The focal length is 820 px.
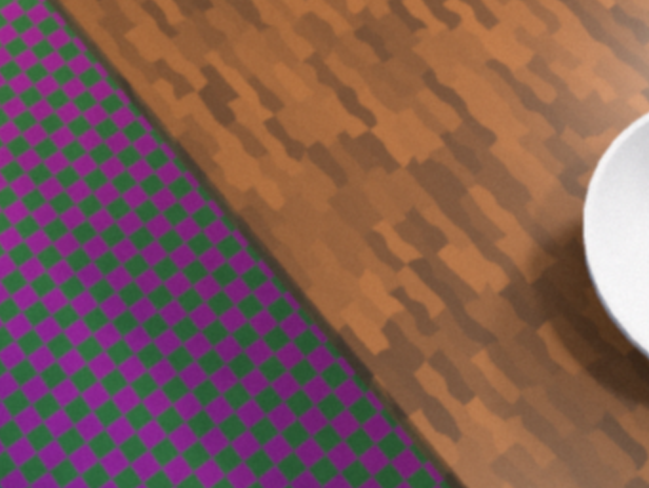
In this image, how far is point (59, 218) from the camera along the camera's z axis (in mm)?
1157

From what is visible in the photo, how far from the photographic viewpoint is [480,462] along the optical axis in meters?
0.393

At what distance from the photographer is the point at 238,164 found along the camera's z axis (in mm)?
454

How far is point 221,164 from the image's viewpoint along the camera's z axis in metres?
0.455

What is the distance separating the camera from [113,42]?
485 millimetres

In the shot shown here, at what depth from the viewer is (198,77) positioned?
0.476 m
